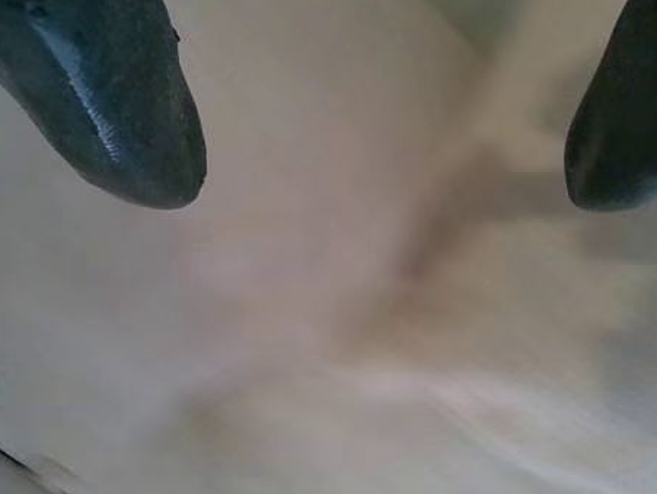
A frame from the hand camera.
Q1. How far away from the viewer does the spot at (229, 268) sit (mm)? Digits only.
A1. 314

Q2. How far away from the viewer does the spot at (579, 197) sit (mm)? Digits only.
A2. 105

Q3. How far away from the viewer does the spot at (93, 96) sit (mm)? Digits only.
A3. 65

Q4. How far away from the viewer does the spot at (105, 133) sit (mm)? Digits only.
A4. 71

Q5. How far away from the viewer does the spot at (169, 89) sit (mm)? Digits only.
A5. 83

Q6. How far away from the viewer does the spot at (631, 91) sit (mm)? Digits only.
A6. 83

